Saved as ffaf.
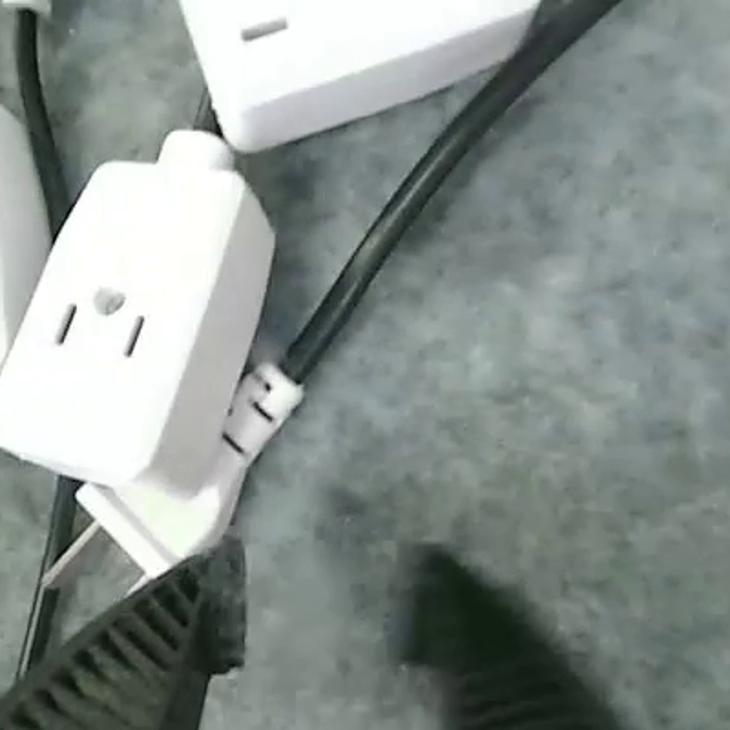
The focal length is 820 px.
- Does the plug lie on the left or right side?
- Left.
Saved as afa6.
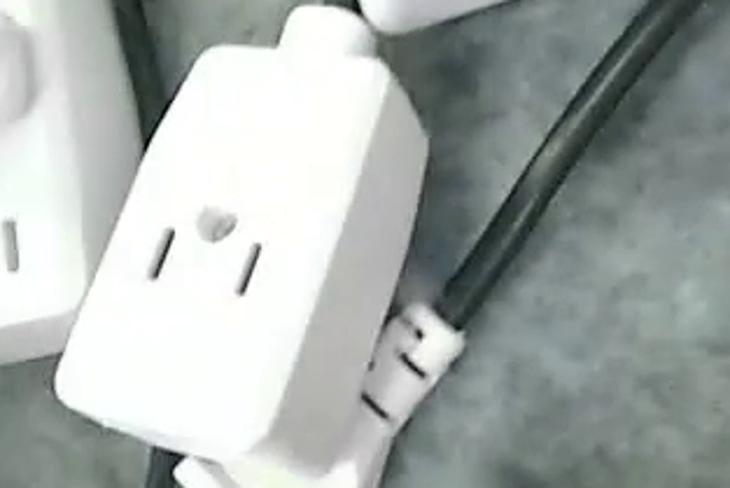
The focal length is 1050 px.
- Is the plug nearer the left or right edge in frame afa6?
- Left.
